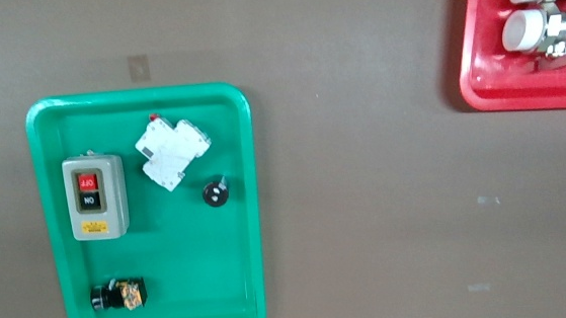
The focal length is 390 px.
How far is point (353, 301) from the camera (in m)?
0.551
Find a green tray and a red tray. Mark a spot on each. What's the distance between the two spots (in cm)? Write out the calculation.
Green tray: pixel (195, 252), depth ≈ 52.6 cm
Red tray: pixel (499, 80), depth ≈ 47.0 cm
Difference across the image ≈ 43.0 cm
Depth difference = 52.6 - 47.0 = 5.6 cm
Total distance = √(difference across the image² + depth difference²) = √(43.0² + 5.6²) = 43.4 cm
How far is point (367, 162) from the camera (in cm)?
49.7
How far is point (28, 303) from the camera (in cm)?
54.4
